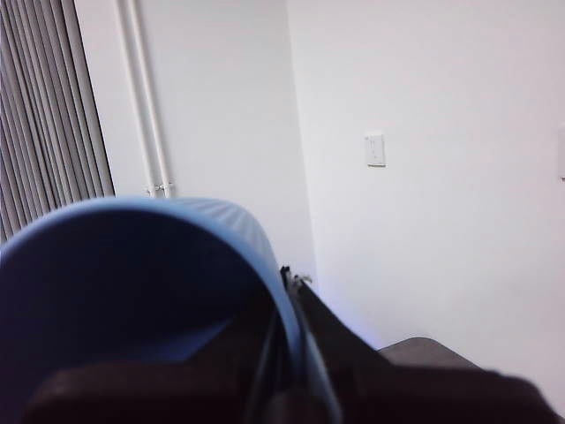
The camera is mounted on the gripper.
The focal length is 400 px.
1. Estimate how far the point at x=86, y=38 lies from the point at x=244, y=352 in the physical scene. I need it in centimetres. A rough figure will do.
Straight line: 130cm.
2. please estimate depth for the point at x=244, y=145
I need it in centimetres. A rough figure will do.
129cm, roughly.
3. depth check: the point at x=86, y=38 vs the point at x=349, y=305, which is farther
The point at x=349, y=305.
4. which is nearer, the point at x=307, y=236 or the point at x=244, y=352
The point at x=244, y=352 is the nearer one.
5. Can you tell how far the point at x=37, y=385 is from the camera in centimetres? A rough figure will do.
About 12cm.
6. Is it more than 10cm from the camera to the point at x=327, y=356?
No.
